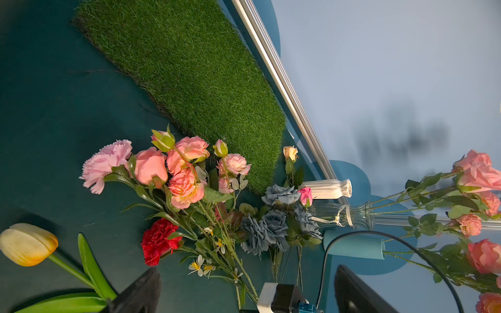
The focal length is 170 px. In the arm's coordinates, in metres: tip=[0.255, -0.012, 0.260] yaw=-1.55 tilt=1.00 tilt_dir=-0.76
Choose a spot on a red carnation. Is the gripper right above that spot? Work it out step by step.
Red carnation: pixel (155, 244)
Going straight down, the gripper lands at: (126, 226)
Gap right in the image ~ 0.026 m
Gap up in the image ~ -0.021 m
Image right, in the arm's axes = (cos(yaw), sin(yaw)) = (cos(-1.55), sin(-1.55)) = (0.021, -1.000)
Image up, in the arm's axes = (-sin(yaw), cos(yaw)) = (1.000, 0.021)
Move = gap right * image right + gap up * image up = 0.026 * (0.021, -1.000) + (-0.021) * (1.000, 0.021) = (-0.020, -0.026) m
Goal = tip + move = (0.255, -0.012) + (-0.020, -0.026) = (0.235, -0.038) m
Distance to move = sqrt((-0.020)**2 + (-0.026)**2) = 0.033 m
Lined up (within 0.02 m)? 0.033 >= 0.02, so no
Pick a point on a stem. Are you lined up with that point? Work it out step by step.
Stem: pixel (82, 277)
Going straight down, the gripper lands at: (126, 226)
Gap right in the image ~ -0.042 m
Gap up in the image ~ -0.054 m
Image right, in the arm's axes = (cos(yaw), sin(yaw)) = (cos(-1.55), sin(-1.55)) = (0.021, -1.000)
Image up, in the arm's axes = (-sin(yaw), cos(yaw)) = (1.000, 0.021)
Move = gap right * image right + gap up * image up = -0.042 * (0.021, -1.000) + (-0.054) * (1.000, 0.021) = (-0.055, 0.041) m
Goal = tip + move = (0.255, -0.012) + (-0.055, 0.041) = (0.200, 0.029) m
Distance to move = sqrt((-0.055)**2 + 0.041**2) = 0.069 m
Lined up (within 0.02 m)? 0.069 >= 0.02, so no
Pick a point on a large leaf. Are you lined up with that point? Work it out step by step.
Large leaf: pixel (103, 288)
Going straight down, the gripper lands at: (126, 226)
Gap right in the image ~ -0.019 m
Gap up in the image ~ -0.075 m
Image right, in the arm's axes = (cos(yaw), sin(yaw)) = (cos(-1.55), sin(-1.55)) = (0.021, -1.000)
Image up, in the arm's axes = (-sin(yaw), cos(yaw)) = (1.000, 0.021)
Move = gap right * image right + gap up * image up = -0.019 * (0.021, -1.000) + (-0.075) * (1.000, 0.021) = (-0.075, 0.017) m
Goal = tip + move = (0.255, -0.012) + (-0.075, 0.017) = (0.180, 0.005) m
Distance to move = sqrt((-0.075)**2 + 0.017**2) = 0.077 m
Lined up (within 0.02 m)? 0.077 >= 0.02, so no
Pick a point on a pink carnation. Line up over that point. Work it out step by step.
Pink carnation: pixel (113, 154)
Going straight down, the gripper lands at: (126, 226)
Gap right in the image ~ -0.032 m
Gap up in the image ~ 0.088 m
Image right, in the arm's axes = (cos(yaw), sin(yaw)) = (cos(-1.55), sin(-1.55)) = (0.021, -1.000)
Image up, in the arm's axes = (-sin(yaw), cos(yaw)) = (1.000, 0.021)
Move = gap right * image right + gap up * image up = -0.032 * (0.021, -1.000) + 0.088 * (1.000, 0.021) = (0.087, 0.034) m
Goal = tip + move = (0.255, -0.012) + (0.087, 0.034) = (0.342, 0.022) m
Distance to move = sqrt(0.087**2 + 0.034**2) = 0.093 m
Lined up before the move (within 0.02 m)? 0.093 >= 0.02, so no
